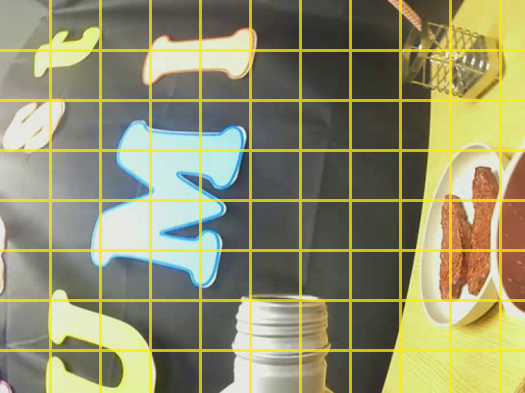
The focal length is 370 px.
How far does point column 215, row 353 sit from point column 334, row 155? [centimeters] 45.6 centimeters
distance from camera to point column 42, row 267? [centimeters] 71.5 centimeters
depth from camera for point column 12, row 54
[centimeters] 104.7 centimeters
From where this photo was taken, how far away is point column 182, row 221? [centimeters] 67.1 centimeters
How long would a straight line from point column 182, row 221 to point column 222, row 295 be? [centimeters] 17.3 centimeters
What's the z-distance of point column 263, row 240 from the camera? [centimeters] 63.5 centimeters
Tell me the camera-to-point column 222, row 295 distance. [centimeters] 61.7 centimeters
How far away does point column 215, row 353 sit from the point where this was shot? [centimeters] 58.8 centimeters
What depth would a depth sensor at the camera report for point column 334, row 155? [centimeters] 66.4 centimeters
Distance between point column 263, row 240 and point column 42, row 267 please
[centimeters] 50.6 centimeters
